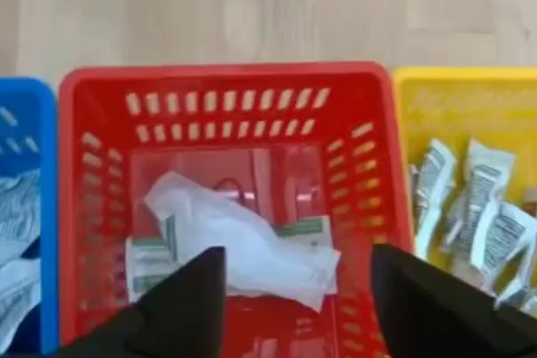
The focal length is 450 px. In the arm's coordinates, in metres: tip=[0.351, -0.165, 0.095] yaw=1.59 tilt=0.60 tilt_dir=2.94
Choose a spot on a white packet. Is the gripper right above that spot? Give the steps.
White packet: at (241, 251)
Going straight down, the gripper lands at: (253, 272)
Offset right in the image ≈ -0.005 m
Offset up in the image ≈ 0.008 m
Image right, in the arm's axes = (cos(yaw), sin(yaw)) = (cos(1.59), sin(1.59)) = (-0.019, 1.000)
Image up, in the arm's axes = (-sin(yaw), cos(yaw)) = (-1.000, -0.019)
Move = offset right · image right + offset up · image up = -0.005 · (-0.019, 1.000) + 0.008 · (-1.000, -0.019) = (-0.008, -0.005) m
New position = tip + move = (0.351, -0.165) + (-0.008, -0.005) = (0.343, -0.170) m
Distance to move = √((-0.008)² + (-0.005)²) = 0.009 m
Lined up (within 0.02 m)? 0.009 < 0.02, so yes
